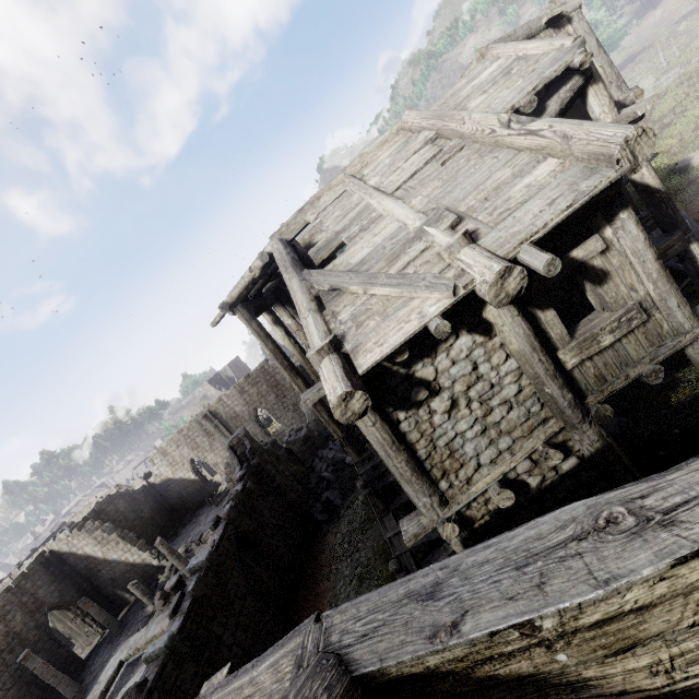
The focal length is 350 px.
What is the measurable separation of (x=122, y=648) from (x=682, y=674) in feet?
91.3

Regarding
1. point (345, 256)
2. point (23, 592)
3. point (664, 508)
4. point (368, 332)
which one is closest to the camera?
point (664, 508)

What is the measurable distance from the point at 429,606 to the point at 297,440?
20.8m

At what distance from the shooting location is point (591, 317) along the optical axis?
5676 mm

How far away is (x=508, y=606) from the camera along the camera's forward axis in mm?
1504

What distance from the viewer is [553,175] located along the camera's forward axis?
494cm

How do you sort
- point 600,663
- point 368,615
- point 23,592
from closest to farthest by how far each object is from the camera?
point 600,663
point 368,615
point 23,592

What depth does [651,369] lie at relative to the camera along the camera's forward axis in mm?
5371

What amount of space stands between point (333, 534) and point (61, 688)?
60.3ft

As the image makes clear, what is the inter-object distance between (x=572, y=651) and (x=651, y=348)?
568cm

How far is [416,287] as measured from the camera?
5031mm

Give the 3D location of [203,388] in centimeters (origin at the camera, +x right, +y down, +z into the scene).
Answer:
(-2545, 677, 6100)

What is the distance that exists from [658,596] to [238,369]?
64.5 metres

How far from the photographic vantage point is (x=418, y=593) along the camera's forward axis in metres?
1.84

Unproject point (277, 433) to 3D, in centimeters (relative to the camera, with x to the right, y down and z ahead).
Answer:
(-665, 777, 3250)

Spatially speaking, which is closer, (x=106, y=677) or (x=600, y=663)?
(x=600, y=663)

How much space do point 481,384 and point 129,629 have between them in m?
28.4

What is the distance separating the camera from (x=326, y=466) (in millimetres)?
19312

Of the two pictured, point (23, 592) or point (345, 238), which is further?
point (23, 592)

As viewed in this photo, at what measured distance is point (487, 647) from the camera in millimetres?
1523

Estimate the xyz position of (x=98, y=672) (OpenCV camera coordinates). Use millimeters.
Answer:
(-14411, 18555, 20094)

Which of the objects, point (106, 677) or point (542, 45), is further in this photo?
point (106, 677)

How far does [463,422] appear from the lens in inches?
220
